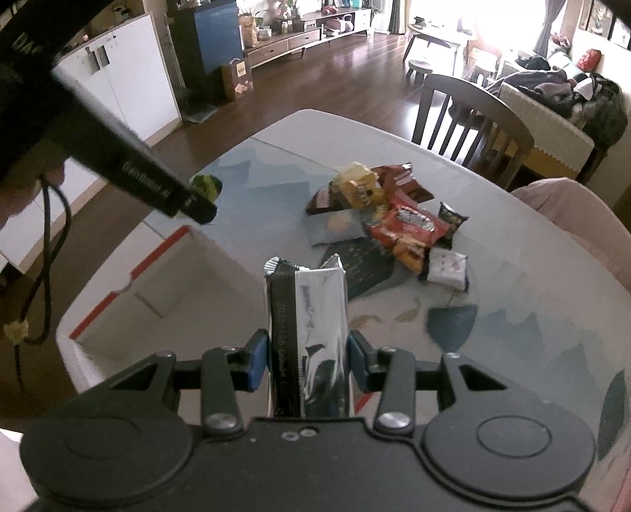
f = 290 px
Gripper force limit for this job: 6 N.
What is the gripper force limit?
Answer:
The gripper force limit is 6 N.
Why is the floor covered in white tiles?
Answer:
It isn't; the floor is dark brown and looks like wood.
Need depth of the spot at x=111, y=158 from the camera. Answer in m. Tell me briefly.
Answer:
0.098 metres, roughly.
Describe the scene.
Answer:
A black gripper holds a shiny wrapped packet above a table with a pale, leaf-and-mountain patterned top. A pile of assorted wrapped snacks and an open white box with red edging are on the table. Behind it is a living space with a dark wood floor, cabinets and a bright window.
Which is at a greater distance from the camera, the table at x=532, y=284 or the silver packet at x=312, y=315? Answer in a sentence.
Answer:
The table is the farther one.
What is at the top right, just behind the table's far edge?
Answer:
It is a dark chair with a slatted back.
